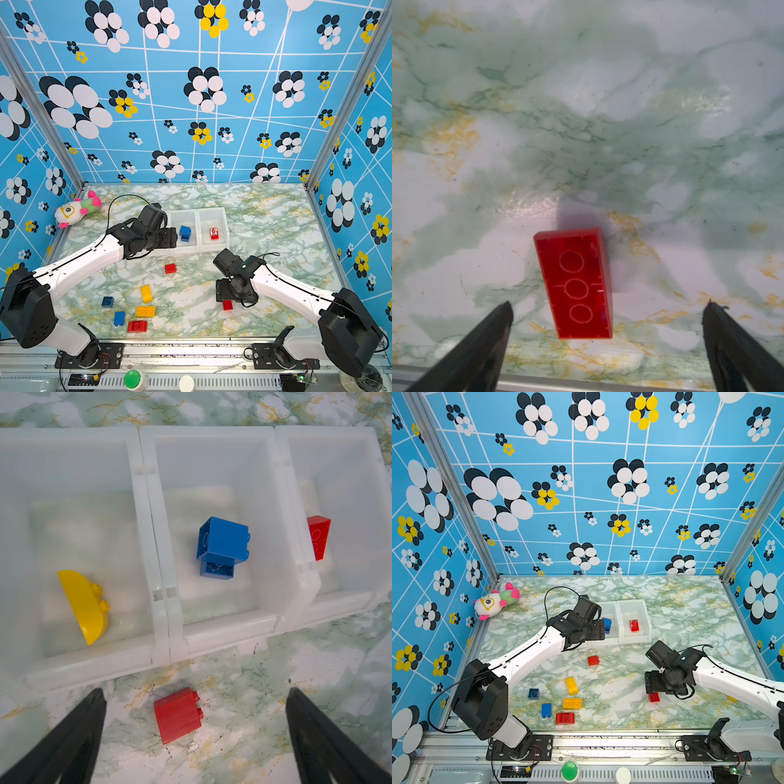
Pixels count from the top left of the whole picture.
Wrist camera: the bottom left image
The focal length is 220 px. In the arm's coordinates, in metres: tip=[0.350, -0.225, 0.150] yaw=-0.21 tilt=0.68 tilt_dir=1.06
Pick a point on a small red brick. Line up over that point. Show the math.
Small red brick: at (177, 713)
Going straight down, the gripper lands at: (164, 660)
Gap right in the picture ≈ 0.016 m
Gap up in the picture ≈ -0.051 m
Picture right, in the arm's axes = (cos(yaw), sin(yaw)) = (cos(-0.21), sin(-0.21)) = (0.978, -0.208)
Picture up, in the arm's axes = (-sin(yaw), cos(yaw)) = (0.208, 0.978)
Move = gap right × picture right + gap up × picture up = 0.016 × (0.978, -0.208) + (-0.051) × (0.208, 0.978) = (0.005, -0.053) m
Goal = tip + move = (0.350, -0.225) + (0.005, -0.053) = (0.355, -0.278) m
Length of the move = √(0.005² + (-0.053)²) = 0.053 m
Lined up to begin with (within 0.02 m)? 0.053 ≥ 0.02, so no
